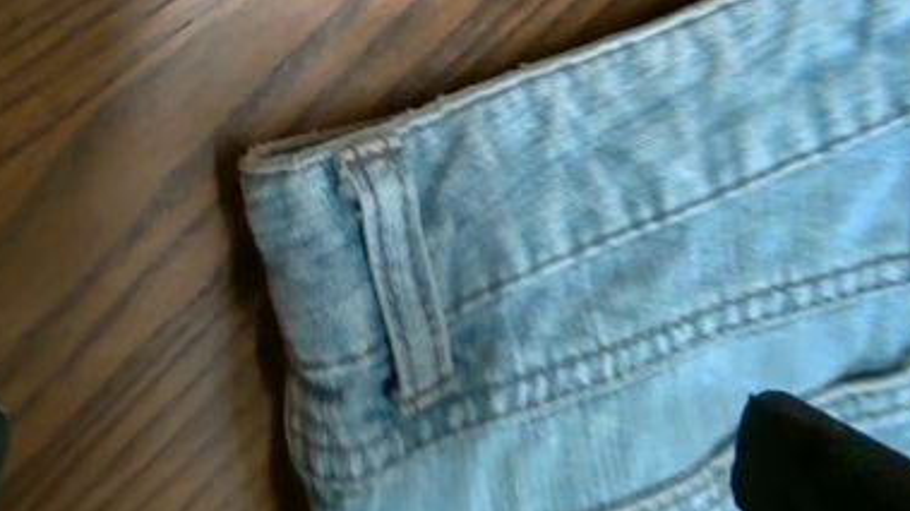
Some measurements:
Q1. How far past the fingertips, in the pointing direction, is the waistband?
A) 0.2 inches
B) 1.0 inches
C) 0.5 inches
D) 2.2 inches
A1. D

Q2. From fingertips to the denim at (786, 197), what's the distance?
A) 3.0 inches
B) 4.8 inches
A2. B

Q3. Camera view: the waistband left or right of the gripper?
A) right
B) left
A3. A

